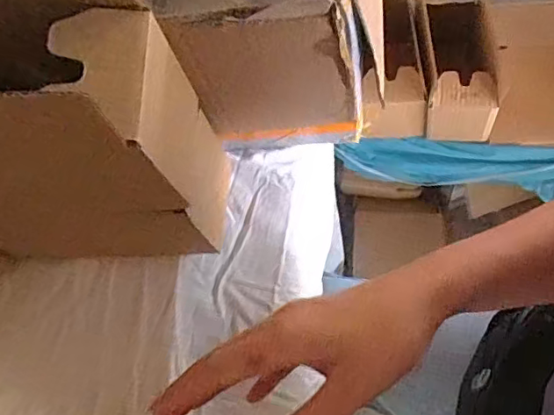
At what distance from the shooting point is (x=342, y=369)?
11.03 inches

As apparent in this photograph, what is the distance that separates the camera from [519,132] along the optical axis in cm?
75.1

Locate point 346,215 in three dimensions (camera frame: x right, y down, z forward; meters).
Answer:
(0.154, 0.014, 1.142)

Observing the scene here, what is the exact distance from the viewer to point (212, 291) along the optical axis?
0.52 metres

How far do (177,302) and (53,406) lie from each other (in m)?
0.12

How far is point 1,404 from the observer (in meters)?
0.52

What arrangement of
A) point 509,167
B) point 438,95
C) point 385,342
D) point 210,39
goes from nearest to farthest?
point 385,342 < point 210,39 < point 438,95 < point 509,167

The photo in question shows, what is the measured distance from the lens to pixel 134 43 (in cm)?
33.0

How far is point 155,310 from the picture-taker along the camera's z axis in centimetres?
51.8

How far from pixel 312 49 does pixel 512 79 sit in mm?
532

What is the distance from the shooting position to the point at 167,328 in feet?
1.67

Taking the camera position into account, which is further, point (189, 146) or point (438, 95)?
point (438, 95)

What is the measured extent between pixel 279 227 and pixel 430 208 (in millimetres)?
659

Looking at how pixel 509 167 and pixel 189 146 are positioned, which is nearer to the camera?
pixel 189 146

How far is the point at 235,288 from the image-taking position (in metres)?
0.52

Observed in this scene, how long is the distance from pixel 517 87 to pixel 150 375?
64.2 cm

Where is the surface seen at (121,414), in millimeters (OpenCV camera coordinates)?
(-115, 161, 491)

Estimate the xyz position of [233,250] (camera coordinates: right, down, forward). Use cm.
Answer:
(-3.4, 3.7, 53.3)

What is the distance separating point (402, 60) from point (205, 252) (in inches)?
19.93

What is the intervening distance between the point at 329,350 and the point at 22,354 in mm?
341

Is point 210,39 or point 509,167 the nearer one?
point 210,39

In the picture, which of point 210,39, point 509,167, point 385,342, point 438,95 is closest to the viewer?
point 385,342

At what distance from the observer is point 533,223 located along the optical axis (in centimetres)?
31.6
